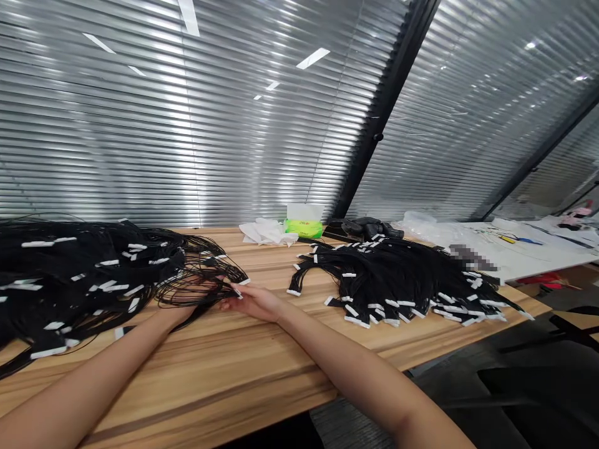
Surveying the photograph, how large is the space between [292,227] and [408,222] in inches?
22.62

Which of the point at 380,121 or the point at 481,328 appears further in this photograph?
the point at 380,121

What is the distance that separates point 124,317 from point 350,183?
0.77 meters

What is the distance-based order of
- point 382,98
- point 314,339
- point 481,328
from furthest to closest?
1. point 382,98
2. point 481,328
3. point 314,339

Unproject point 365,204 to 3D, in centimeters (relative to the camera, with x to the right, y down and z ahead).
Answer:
(39.8, -15.9, 119.5)

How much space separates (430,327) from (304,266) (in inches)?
12.31

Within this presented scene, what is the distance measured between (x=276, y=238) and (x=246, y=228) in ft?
0.34

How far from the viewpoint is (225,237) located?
2.053ft

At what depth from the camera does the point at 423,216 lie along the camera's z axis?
0.93 m

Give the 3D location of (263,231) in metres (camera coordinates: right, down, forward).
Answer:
(-0.114, 0.030, 0.616)

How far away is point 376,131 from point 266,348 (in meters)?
0.79

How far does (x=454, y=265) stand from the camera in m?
0.52

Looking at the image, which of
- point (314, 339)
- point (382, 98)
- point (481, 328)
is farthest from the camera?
point (382, 98)

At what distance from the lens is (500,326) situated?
0.45 metres

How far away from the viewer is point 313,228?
69.7 cm

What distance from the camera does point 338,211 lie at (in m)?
0.85

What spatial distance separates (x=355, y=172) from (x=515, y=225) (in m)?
1.24

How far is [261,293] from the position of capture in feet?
1.10

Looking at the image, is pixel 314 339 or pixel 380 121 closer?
pixel 314 339

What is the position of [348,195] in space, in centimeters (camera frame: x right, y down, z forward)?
(19.3, -15.1, 78.1)

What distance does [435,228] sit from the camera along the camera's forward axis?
88.6cm

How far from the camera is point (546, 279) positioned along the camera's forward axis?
5.233 ft
